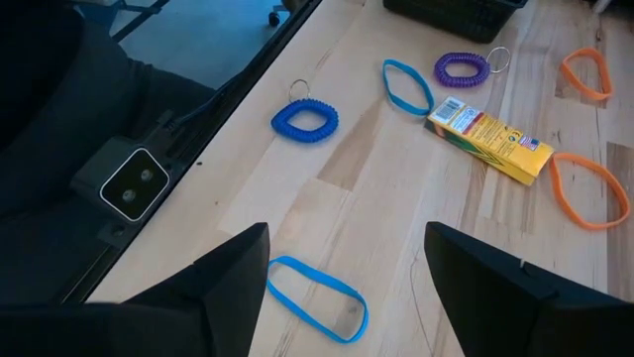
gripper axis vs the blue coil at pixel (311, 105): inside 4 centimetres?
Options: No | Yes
Yes
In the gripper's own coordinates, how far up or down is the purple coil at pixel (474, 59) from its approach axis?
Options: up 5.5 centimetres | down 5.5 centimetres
up 5.5 centimetres
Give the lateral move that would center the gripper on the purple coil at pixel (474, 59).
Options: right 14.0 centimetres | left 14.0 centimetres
right 14.0 centimetres
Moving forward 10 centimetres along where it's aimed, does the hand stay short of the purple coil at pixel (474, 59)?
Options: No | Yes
Yes
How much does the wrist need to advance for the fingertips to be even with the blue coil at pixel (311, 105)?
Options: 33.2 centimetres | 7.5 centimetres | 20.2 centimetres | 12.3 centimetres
20.2 centimetres
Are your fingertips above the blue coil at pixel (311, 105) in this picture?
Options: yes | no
no
